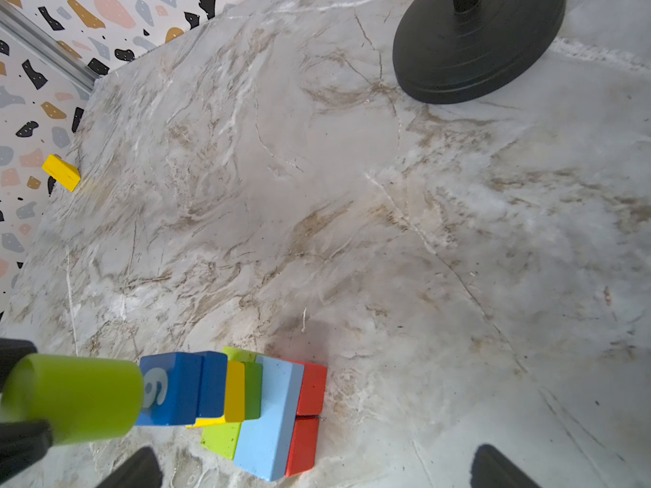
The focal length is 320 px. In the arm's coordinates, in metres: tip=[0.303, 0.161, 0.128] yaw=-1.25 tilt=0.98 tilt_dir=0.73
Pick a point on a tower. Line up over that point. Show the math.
Tower: at (266, 417)
Going straight down, the gripper lands at: (411, 444)
Offset right in the picture ≈ -0.069 m
Offset up in the picture ≈ 0.014 m
Picture right, in the arm's axes = (cos(yaw), sin(yaw)) = (cos(-1.25), sin(-1.25)) = (0.315, -0.949)
Picture up, in the arm's axes = (-sin(yaw), cos(yaw)) = (0.949, 0.315)
Move = offset right × picture right + offset up × picture up = -0.069 × (0.315, -0.949) + 0.014 × (0.949, 0.315) = (-0.008, 0.070) m
Target = tip + move = (0.303, 0.161) + (-0.008, 0.070) = (0.295, 0.231) m
Length of the move = √((-0.008)² + 0.070²) = 0.070 m
Lined up before the move (within 0.02 m)? 0.070 ≥ 0.02, so no
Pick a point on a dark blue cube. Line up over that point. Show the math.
Dark blue cube: at (172, 388)
Going straight down, the gripper lands at: (411, 444)
Offset right in the picture ≈ -0.075 m
Offset up in the picture ≈ 0.024 m
Picture right, in the arm's axes = (cos(yaw), sin(yaw)) = (cos(-1.25), sin(-1.25)) = (0.315, -0.949)
Picture up, in the arm's axes = (-sin(yaw), cos(yaw)) = (0.949, 0.315)
Move = offset right × picture right + offset up × picture up = -0.075 × (0.315, -0.949) + 0.024 × (0.949, 0.315) = (-0.001, 0.079) m
Target = tip + move = (0.303, 0.161) + (-0.001, 0.079) = (0.302, 0.240) m
Length of the move = √((-0.001)² + 0.079²) = 0.079 m
Lined up before the move (within 0.02 m)? 0.079 ≥ 0.02, so no
